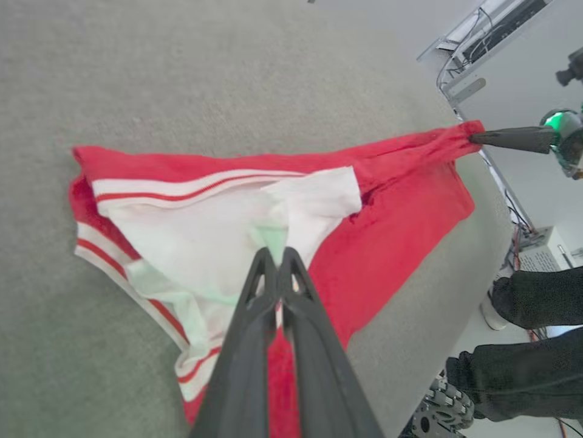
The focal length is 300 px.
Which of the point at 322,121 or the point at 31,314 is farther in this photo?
the point at 322,121

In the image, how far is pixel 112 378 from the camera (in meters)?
0.15

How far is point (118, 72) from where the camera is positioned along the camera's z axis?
0.23m

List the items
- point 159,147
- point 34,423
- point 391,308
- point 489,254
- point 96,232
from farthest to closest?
point 489,254 > point 391,308 > point 159,147 > point 96,232 > point 34,423

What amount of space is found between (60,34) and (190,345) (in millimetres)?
258

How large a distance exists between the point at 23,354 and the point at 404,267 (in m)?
0.31

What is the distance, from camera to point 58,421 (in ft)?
0.43

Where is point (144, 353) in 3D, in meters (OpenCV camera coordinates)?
(-0.081, 0.074, 0.162)

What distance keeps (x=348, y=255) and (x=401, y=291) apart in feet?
0.28

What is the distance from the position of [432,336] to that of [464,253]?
0.15 meters

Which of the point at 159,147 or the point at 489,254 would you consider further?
the point at 489,254

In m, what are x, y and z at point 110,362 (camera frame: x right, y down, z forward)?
(-0.095, 0.075, 0.152)

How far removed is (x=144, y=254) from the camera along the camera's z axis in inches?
6.12

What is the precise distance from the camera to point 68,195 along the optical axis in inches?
6.66

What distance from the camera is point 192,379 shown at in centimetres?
16.1

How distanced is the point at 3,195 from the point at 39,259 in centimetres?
4.4

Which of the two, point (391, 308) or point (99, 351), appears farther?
point (391, 308)

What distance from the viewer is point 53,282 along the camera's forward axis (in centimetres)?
15.2

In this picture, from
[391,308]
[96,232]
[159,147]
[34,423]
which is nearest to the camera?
[34,423]

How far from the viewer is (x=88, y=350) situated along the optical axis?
0.15 m

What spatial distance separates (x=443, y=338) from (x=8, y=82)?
1.453 ft

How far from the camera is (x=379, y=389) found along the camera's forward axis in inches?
9.91

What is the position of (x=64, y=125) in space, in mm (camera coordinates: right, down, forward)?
(-154, -63, 190)
